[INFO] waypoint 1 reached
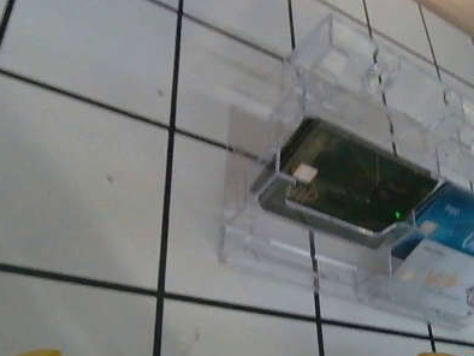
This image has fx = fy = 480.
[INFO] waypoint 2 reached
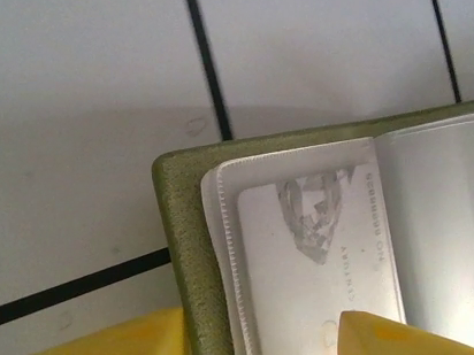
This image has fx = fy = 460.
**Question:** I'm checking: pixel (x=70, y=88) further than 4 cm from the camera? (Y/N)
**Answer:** Y

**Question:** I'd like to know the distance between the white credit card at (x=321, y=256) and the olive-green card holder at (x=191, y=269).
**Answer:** 3.7 cm

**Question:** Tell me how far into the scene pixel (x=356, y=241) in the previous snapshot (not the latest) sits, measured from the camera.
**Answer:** 27.6 cm

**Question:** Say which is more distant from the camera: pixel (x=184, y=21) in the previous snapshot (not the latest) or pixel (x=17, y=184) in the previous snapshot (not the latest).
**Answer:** pixel (x=184, y=21) in the previous snapshot (not the latest)

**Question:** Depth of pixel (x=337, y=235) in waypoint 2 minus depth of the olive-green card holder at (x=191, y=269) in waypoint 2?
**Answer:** 2.3 cm

